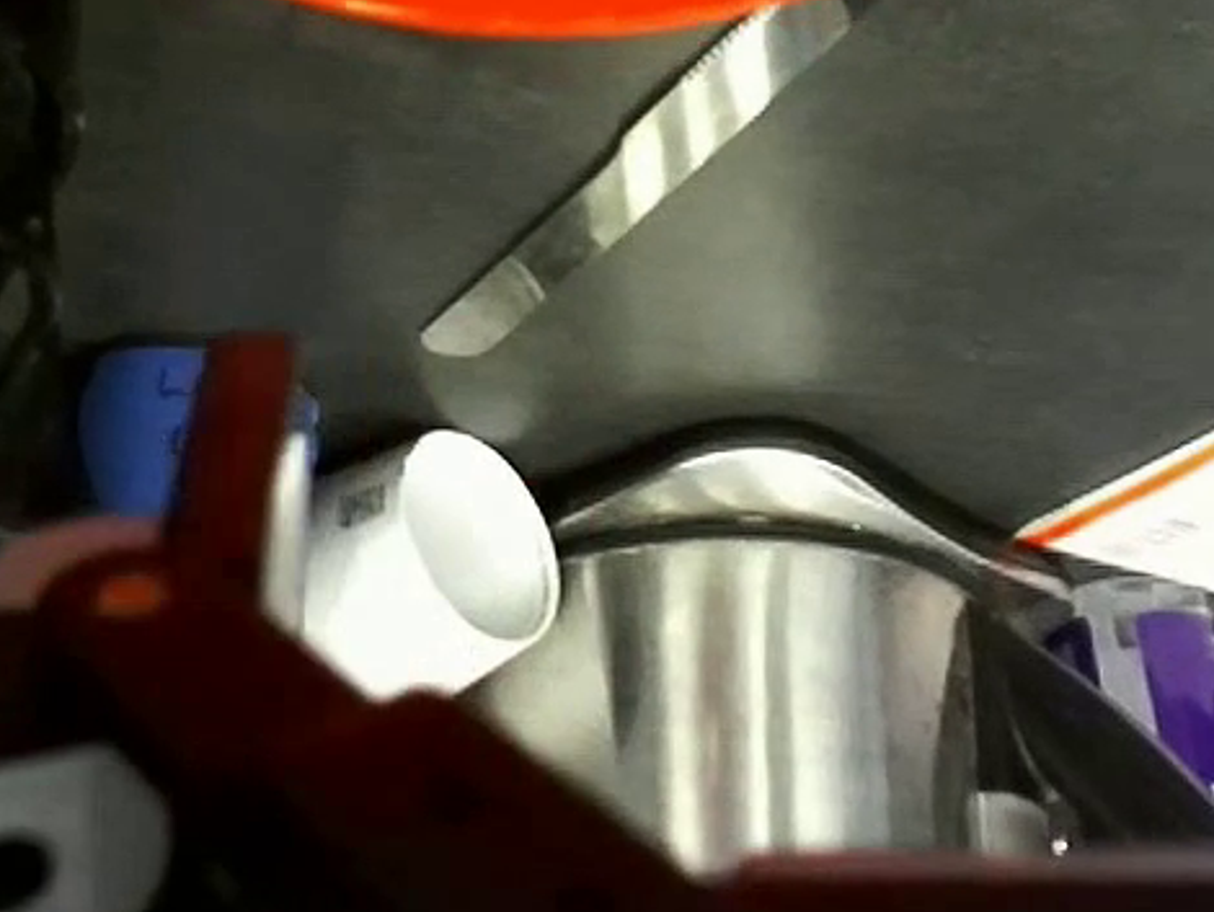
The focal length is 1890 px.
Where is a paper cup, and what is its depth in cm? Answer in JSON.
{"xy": [432, 590], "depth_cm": 42.3}
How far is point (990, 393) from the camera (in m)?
0.433
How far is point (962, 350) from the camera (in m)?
0.416
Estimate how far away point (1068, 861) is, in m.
0.096
